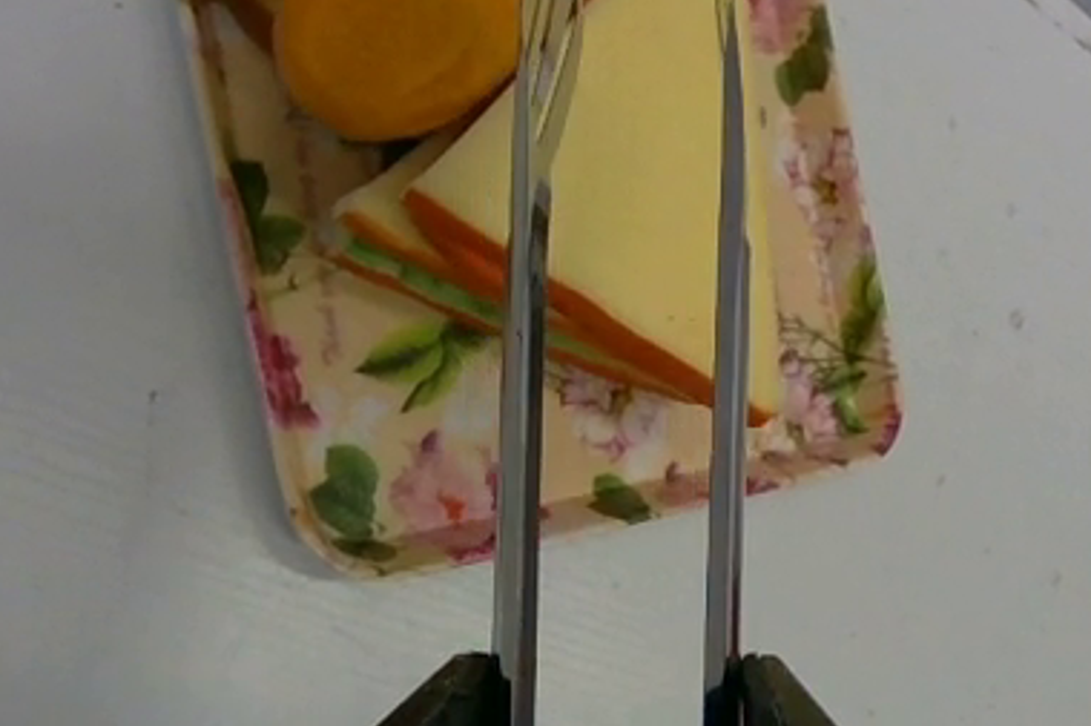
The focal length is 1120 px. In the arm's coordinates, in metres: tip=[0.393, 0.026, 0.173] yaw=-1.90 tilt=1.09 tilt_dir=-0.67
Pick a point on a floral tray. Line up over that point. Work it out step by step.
Floral tray: at (377, 388)
Going straight down, the gripper lands at: (303, 653)
Offset right in the image ≈ 0.014 m
Offset up in the image ≈ 0.069 m
Image right, in the arm's axes = (cos(yaw), sin(yaw)) = (cos(-1.90), sin(-1.90)) = (-0.323, -0.946)
Image up, in the arm's axes = (-sin(yaw), cos(yaw)) = (0.946, -0.323)
Move = offset right × image right + offset up × image up = 0.014 × (-0.323, -0.946) + 0.069 × (0.946, -0.323) = (0.061, -0.036) m
New position = tip + move = (0.393, 0.026) + (0.061, -0.036) = (0.454, -0.010) m
Distance to move = √(0.061² + (-0.036)²) = 0.071 m
Already lined up (within 0.02 m)? 0.071 ≥ 0.02, so no
